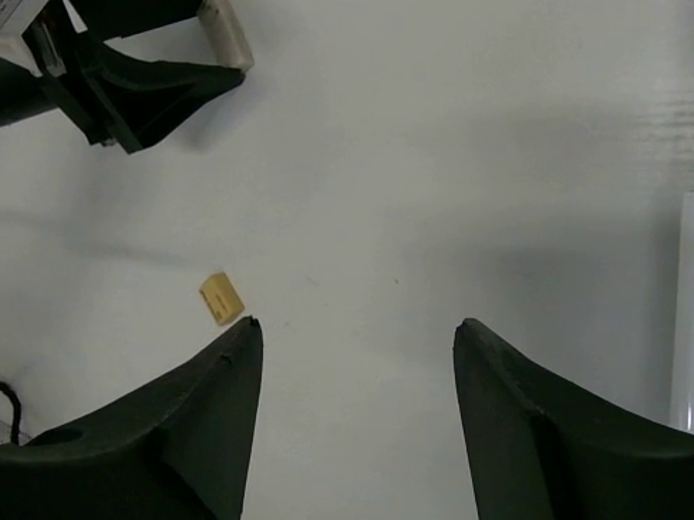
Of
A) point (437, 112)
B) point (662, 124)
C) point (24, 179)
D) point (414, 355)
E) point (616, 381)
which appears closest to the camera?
point (662, 124)

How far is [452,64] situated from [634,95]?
8.8 cm

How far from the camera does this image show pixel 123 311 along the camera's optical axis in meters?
0.50

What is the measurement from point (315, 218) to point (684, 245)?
20.2cm

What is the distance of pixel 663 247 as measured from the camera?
23.4cm

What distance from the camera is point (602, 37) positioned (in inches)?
9.21

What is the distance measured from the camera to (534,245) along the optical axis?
26.8cm

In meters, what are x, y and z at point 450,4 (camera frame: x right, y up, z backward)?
(0.051, 0.127, -0.273)

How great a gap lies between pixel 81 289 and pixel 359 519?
0.34 m

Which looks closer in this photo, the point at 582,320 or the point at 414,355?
the point at 582,320

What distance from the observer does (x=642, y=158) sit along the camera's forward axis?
0.23 metres

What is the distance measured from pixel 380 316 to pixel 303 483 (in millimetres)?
148

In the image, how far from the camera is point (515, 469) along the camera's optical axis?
0.09 m

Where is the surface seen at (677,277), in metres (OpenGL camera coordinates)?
(0.141, -0.008, -0.232)

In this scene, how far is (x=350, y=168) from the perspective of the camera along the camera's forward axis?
32.6 centimetres

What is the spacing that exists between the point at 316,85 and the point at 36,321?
451mm

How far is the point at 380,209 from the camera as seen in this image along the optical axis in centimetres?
31.9

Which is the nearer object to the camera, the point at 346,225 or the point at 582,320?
the point at 582,320

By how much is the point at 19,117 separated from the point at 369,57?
193 mm

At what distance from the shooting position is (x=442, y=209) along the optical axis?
0.966 feet

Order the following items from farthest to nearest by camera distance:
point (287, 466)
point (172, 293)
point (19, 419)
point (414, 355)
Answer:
point (19, 419), point (172, 293), point (287, 466), point (414, 355)

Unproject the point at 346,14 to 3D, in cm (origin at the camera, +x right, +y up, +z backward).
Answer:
(0.0, 13.8, -31.0)
